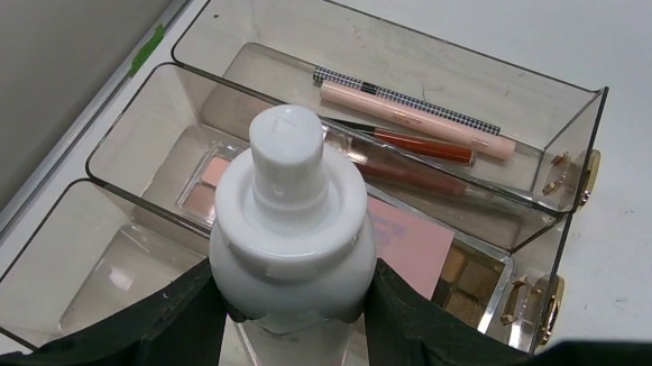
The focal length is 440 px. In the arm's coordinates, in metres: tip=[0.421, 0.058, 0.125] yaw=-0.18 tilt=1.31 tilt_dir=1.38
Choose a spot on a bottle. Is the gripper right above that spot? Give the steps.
Bottle: pixel (291, 254)
Spot straight below the gripper: (294, 265)
Offset right in the picture ≈ 0.000 m
Offset up in the picture ≈ -0.013 m, ignoring height (the point only appears above the landing spot because of the viewpoint)
Picture right, in the arm's axes = (cos(yaw), sin(yaw)) = (cos(-0.18), sin(-0.18)) = (0.984, -0.179)
Picture up, in the arm's axes = (-sin(yaw), cos(yaw)) = (0.179, 0.984)
Move = offset right * picture right + offset up * picture up = 0.000 * (0.984, -0.179) + (-0.013) * (0.179, 0.984) = (-0.002, -0.013) m
Goal = tip + move = (0.421, 0.058) + (-0.002, -0.013) = (0.419, 0.045) m
Distance to move = sqrt((-0.002)^2 + (-0.013)^2) = 0.013 m
Lined up (within 0.02 m)? 0.013 < 0.02, so yes
